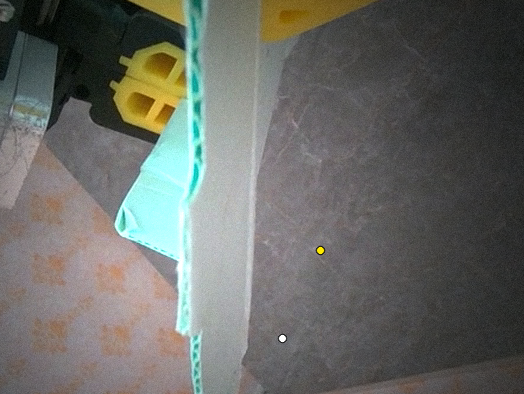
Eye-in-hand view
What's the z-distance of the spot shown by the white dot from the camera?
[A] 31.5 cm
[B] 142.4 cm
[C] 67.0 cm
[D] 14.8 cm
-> [C]
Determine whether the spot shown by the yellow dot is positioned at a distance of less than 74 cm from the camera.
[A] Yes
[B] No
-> [A]
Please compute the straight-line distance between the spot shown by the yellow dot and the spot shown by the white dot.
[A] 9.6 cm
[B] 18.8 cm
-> [B]
